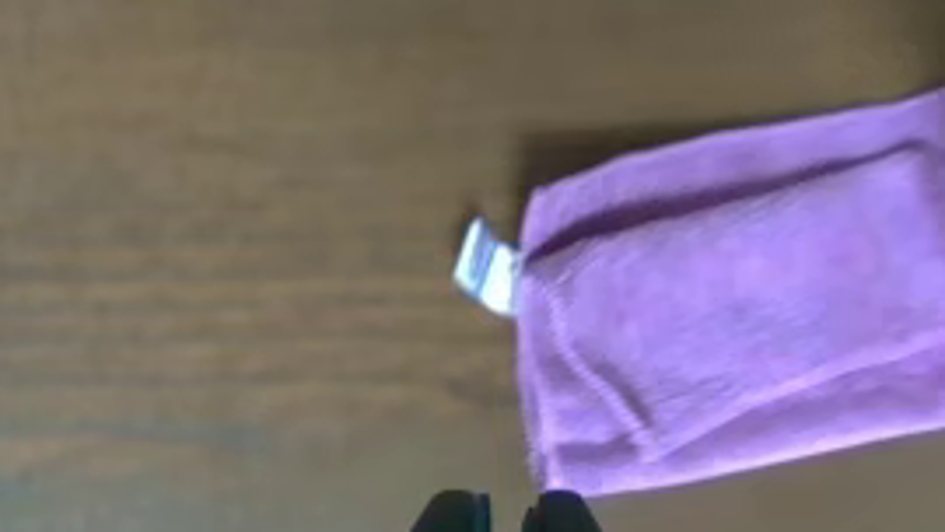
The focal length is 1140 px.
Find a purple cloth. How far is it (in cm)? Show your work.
Pixel: (834, 281)
Endpoints: (815, 121), (871, 438)
Apparent size = √((871 - 815)² + (438 - 121)²) = 322 px
Real size ≈ 12.0 cm
Depth = focal length · real size / apparent size = 1140 · 12.0 / 322 = 42.5 cm
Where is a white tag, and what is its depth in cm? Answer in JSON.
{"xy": [484, 271], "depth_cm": 40.3}
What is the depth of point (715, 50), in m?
0.441
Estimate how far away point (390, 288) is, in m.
0.396
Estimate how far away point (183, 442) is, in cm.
37.0
